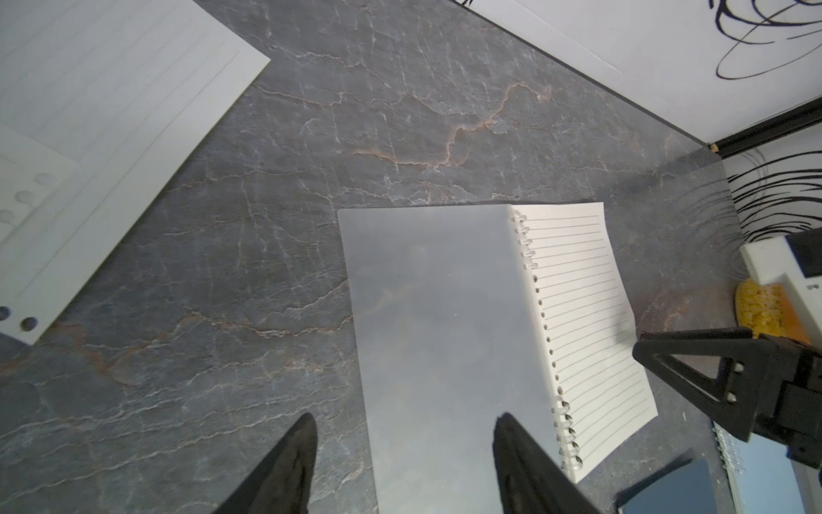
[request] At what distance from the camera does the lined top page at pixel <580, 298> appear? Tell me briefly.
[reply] Estimated at 27.2 cm.
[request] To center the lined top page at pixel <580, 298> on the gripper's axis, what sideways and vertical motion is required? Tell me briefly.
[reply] You'd move 16.4 cm to the right and 6.6 cm down.
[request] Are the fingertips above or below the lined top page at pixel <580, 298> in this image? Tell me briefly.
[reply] In the image, the fingertips are below the lined top page at pixel <580, 298>.
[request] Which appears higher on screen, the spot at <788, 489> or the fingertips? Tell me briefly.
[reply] The fingertips are higher in the photo.
